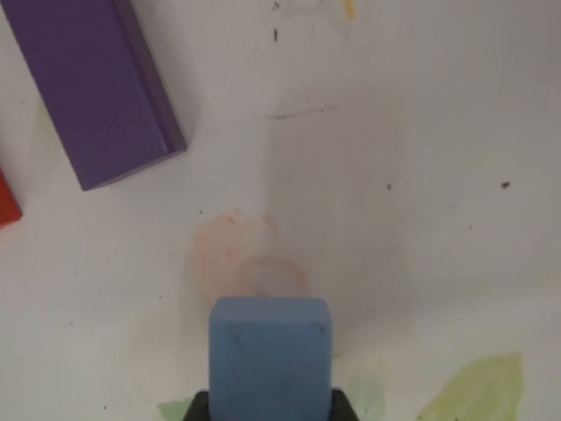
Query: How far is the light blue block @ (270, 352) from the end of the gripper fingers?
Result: 2.6 cm
